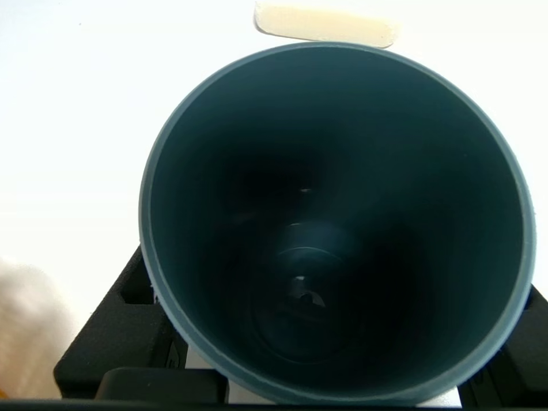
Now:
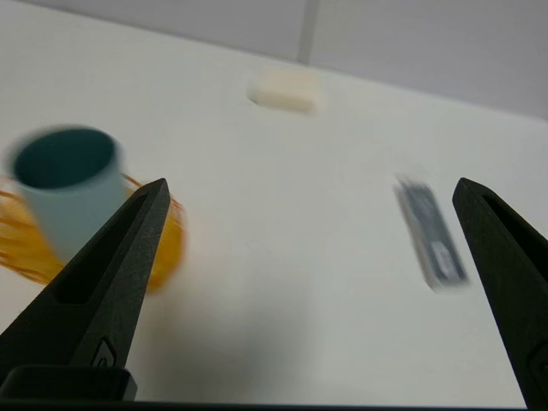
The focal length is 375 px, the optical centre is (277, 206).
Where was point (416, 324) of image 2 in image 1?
out of view
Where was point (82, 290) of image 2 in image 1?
on the gripper
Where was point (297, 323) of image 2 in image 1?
out of view
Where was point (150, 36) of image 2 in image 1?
out of view
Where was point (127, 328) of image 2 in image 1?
on the gripper
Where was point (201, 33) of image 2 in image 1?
out of view
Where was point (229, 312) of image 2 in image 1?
out of view
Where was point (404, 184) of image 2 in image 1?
out of view
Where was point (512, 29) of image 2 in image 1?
out of view
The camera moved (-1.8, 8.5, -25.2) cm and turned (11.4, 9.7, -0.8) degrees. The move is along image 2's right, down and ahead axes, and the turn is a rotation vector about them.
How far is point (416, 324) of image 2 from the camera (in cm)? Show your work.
Same point in image 1: out of view, so can't triangulate
Depth by eye ≈ 33.2 cm
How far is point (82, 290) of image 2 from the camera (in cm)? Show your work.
Same point in image 1: it moves with the camera, so can't triangulate
Depth by eye ≈ 8.1 cm
